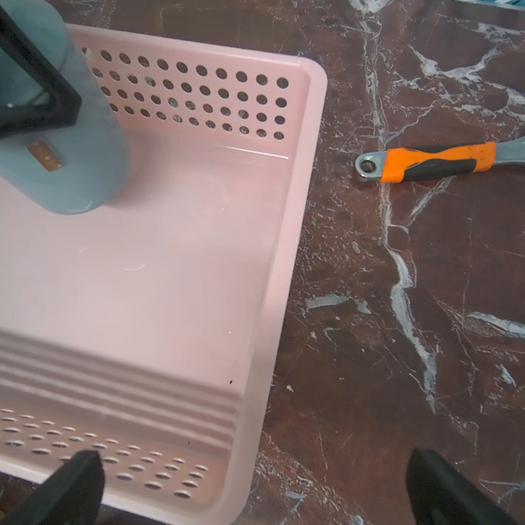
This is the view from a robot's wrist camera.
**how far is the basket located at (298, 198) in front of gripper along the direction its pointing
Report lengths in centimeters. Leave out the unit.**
12.1

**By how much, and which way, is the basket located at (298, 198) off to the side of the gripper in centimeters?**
right: 2.4

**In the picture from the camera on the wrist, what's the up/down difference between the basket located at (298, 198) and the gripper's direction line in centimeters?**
up: 4.5

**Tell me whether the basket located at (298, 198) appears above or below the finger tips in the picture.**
above

